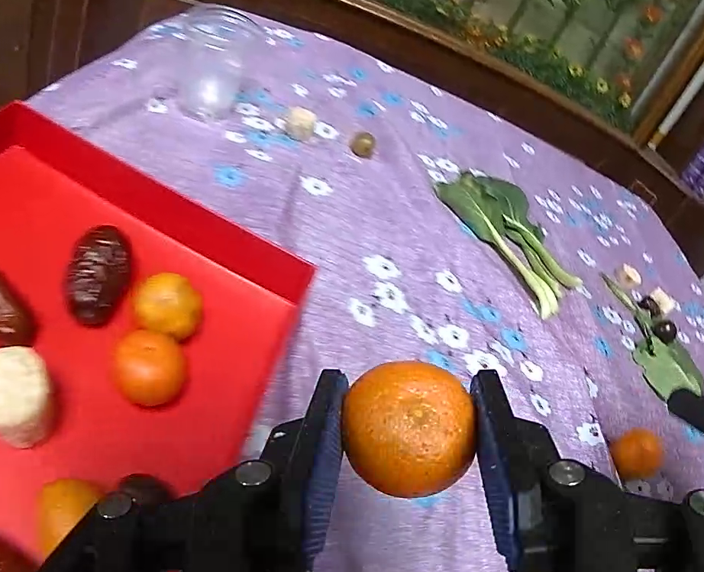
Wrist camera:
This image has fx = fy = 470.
Please compare the spot at x=532, y=167 and the red tray at x=30, y=197 and say which is nearer to the camera.
1) the red tray at x=30, y=197
2) the spot at x=532, y=167
1) the red tray at x=30, y=197

How far does the spot at x=574, y=353 lie from the point of view of this shot?
1) 137.3 cm
2) 34.8 cm
3) 272.5 cm
4) 69.1 cm
2) 34.8 cm

Can you tell how far the spot at x=622, y=308 is from the camera?
1) 88.9 cm
2) 44.3 cm
3) 178.0 cm
2) 44.3 cm

Can you tell how far the spot at x=659, y=233 is from the camera?
1) 40.6 cm
2) 66.9 cm
2) 66.9 cm

How far is the red tray at x=30, y=197 from the spot at x=514, y=319?
1) 51.6 cm
2) 16.4 cm
3) 35.2 cm
4) 24.0 cm
3) 35.2 cm

